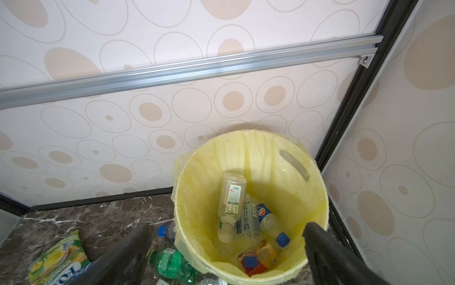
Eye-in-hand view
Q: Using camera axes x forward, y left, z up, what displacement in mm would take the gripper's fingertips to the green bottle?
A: (320, 145, -253)
